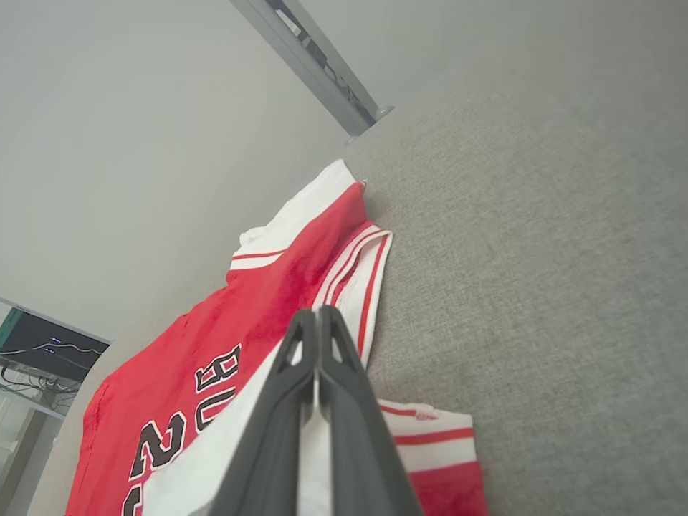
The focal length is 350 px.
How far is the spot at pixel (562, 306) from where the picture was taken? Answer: It's roughly 6 inches from the lens.
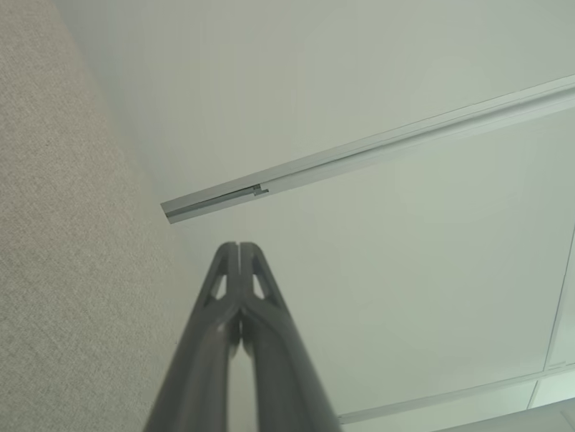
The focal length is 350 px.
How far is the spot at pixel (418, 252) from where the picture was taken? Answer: It's roughly 35 inches from the lens.
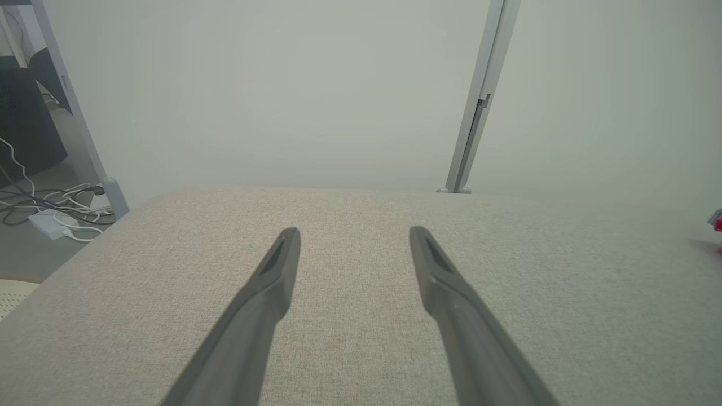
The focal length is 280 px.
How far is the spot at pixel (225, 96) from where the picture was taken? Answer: It's roughly 26 inches from the lens.
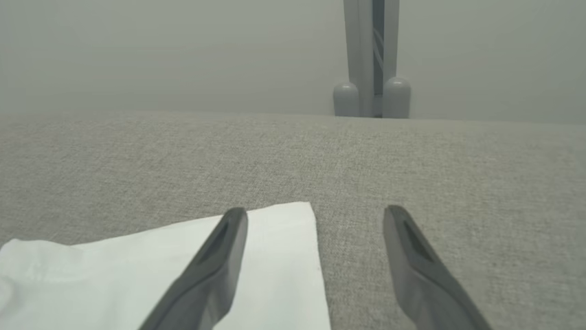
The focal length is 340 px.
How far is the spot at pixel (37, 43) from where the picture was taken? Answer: It's roughly 25 inches from the lens.
